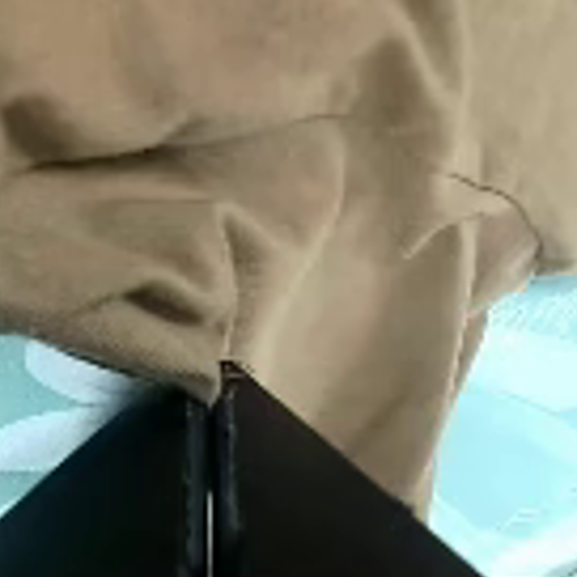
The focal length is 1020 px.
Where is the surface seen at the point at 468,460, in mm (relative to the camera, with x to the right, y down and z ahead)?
(58, 55, 334)

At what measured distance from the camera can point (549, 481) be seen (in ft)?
1.305

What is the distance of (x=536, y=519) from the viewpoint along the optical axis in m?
0.412

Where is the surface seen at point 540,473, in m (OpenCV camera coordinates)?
(0.093, 0.068, 0.386)

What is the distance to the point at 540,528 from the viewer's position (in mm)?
421

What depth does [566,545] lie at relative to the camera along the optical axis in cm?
45.6

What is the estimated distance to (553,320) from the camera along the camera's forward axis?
32.0 cm

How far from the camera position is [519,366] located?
321 millimetres

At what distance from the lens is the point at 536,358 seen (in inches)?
12.87

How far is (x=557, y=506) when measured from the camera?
42.0cm

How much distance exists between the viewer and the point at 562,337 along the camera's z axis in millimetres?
332

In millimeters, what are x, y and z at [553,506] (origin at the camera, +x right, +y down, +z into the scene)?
(105, 87, 417)
